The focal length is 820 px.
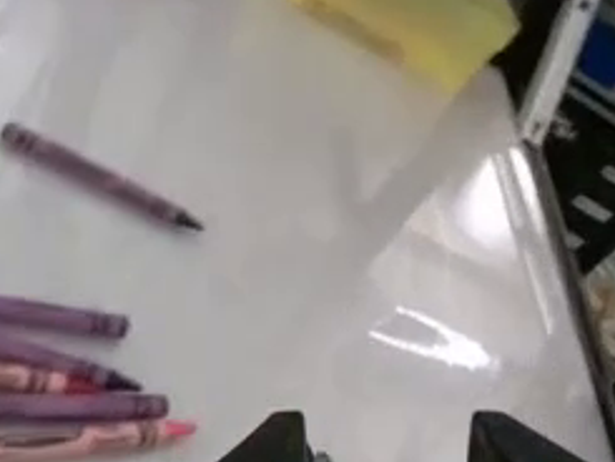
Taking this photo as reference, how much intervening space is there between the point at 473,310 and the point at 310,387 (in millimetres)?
152

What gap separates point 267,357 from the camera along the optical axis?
33.8 cm

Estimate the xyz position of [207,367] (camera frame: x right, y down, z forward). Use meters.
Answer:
(-0.039, 0.054, 0.314)

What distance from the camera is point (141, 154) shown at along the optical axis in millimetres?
390

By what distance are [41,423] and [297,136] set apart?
0.884 feet

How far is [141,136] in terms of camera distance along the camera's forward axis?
1.317 ft

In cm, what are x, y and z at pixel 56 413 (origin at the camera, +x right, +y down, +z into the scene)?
(-8.0, 5.8, 25.4)

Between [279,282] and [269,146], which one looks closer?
[279,282]

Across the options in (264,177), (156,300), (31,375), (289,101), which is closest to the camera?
(31,375)

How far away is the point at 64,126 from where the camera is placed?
373 mm

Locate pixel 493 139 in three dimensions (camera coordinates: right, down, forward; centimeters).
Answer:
(14.8, -7.2, 66.0)

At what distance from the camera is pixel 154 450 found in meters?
0.273

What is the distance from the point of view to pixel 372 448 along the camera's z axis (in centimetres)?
33.4

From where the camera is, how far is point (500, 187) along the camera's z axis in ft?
1.970

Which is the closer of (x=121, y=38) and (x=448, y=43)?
(x=121, y=38)

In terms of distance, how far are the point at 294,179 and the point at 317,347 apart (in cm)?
12.1

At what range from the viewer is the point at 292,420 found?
10.3 centimetres

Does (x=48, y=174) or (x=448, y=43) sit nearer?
(x=48, y=174)

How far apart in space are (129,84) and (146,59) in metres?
0.031

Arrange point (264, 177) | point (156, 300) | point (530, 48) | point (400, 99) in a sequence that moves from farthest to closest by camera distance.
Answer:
point (530, 48), point (400, 99), point (264, 177), point (156, 300)

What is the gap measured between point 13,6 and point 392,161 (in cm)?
24.1

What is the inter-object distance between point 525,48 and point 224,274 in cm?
49.7

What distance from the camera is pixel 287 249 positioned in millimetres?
401
